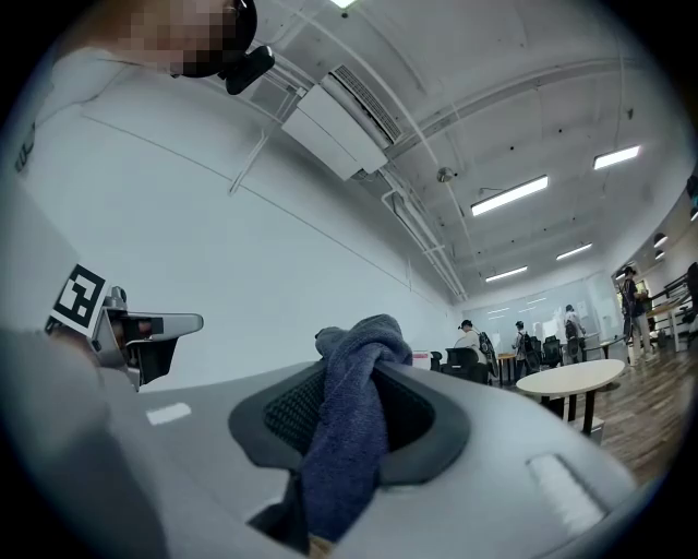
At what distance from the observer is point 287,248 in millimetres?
1143

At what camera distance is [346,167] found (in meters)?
1.522

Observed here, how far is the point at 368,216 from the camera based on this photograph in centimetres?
225.5

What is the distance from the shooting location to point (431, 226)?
242.0cm

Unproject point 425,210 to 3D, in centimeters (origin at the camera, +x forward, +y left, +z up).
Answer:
(243.6, -125.4, 113.4)

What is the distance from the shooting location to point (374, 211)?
248.1cm

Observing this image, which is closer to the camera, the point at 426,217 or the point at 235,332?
the point at 235,332

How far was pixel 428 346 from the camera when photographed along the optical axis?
2587 millimetres

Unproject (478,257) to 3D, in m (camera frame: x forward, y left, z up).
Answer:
(4.286, -3.973, 0.684)

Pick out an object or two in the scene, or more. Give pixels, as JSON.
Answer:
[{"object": "cloth", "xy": [354, 431]}]

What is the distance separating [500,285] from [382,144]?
5.532 m

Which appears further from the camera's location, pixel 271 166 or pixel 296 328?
pixel 271 166

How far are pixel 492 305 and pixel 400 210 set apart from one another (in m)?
4.867

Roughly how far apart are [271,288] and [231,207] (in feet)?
1.957

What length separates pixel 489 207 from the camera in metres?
1.727

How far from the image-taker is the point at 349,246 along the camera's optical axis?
1.721 metres

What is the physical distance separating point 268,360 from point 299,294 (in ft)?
1.557

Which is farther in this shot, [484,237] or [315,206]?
[484,237]
